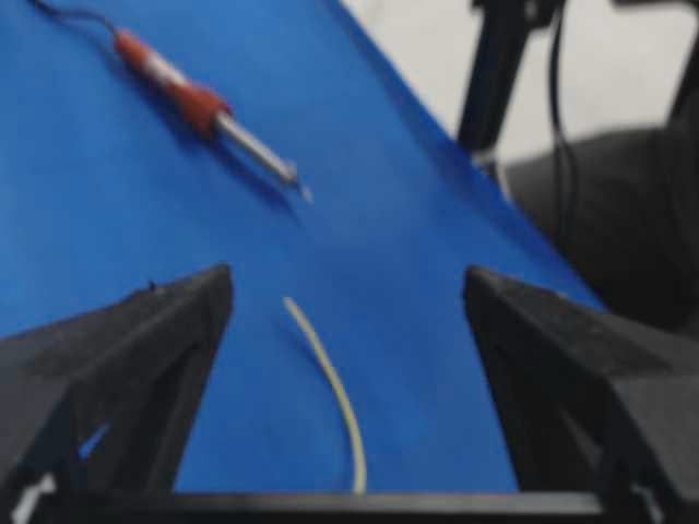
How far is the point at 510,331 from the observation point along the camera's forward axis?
12.1cm

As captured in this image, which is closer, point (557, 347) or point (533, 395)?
point (557, 347)

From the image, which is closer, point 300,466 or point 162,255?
point 300,466

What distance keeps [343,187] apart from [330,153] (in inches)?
1.29

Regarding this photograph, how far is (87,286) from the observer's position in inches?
13.61

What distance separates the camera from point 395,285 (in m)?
0.366

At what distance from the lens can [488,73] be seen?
0.446m

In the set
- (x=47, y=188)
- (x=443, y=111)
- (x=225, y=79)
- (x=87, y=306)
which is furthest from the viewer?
(x=443, y=111)

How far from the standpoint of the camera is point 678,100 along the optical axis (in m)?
0.541

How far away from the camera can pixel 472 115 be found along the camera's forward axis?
47.4cm

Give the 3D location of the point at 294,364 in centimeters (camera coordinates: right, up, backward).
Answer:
(-2.0, -5.0, -32.4)

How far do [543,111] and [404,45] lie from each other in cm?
35.8

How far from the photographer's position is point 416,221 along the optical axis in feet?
1.331

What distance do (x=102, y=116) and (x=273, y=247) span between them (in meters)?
0.155

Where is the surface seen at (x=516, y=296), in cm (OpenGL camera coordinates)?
(3.2, -0.7, -12.3)

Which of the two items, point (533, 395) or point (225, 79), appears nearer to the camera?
point (533, 395)

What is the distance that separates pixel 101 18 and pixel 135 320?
444mm

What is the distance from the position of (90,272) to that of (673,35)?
5.218 ft

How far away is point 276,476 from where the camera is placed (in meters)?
0.285

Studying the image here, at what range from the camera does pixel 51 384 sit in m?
0.079

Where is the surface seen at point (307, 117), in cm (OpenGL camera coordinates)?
(-2.0, 9.3, -46.2)

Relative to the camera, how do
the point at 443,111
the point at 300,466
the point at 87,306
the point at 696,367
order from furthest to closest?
the point at 443,111, the point at 87,306, the point at 300,466, the point at 696,367

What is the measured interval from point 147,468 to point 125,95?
378mm
